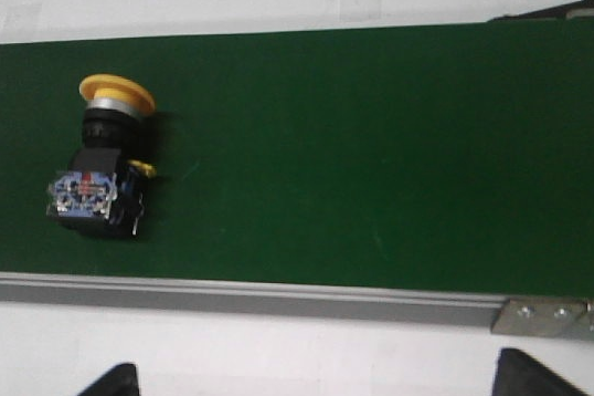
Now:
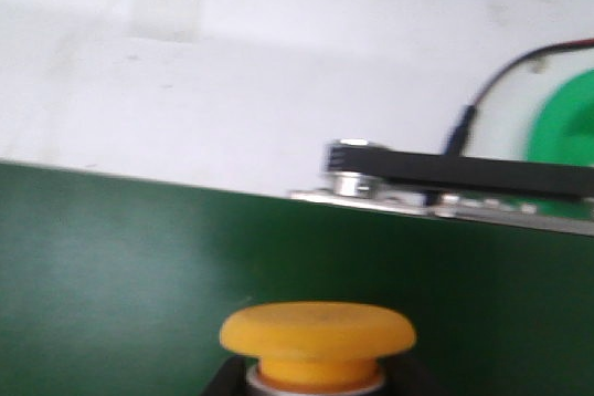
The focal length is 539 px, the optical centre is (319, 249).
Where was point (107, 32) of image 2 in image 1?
[333, 19]
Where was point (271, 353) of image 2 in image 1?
moved
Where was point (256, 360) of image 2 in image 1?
on the gripper
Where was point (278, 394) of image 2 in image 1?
moved
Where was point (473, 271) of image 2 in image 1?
[587, 46]
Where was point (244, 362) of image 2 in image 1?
on the gripper
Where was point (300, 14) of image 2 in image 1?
out of view
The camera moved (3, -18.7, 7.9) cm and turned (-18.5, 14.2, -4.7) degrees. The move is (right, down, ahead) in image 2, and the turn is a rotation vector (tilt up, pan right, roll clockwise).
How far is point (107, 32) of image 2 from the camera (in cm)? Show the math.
Same point in image 1: (333, 19)
Lens distortion: small
Without the rotation = (333, 19) rotated by (18.5, -14.2, 4.7) degrees = (216, -243)
Parallax in y = -243 - 32 = -275 px
Pixels from centre = -243 - 249 = -492 px
Depth = (focal length * move down - pixels from centre * move ahead) / parallax = (539 * (-18.7) - (-492) * 7.9) / (-275) = (-10079.3 - (-3886.8)) / (-275) = -6192.5 / (-275) = 22.5 cm
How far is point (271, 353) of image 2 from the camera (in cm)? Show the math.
Same point in image 1: it moved, so can't triangulate
Depth by eye ~ 9.1 cm
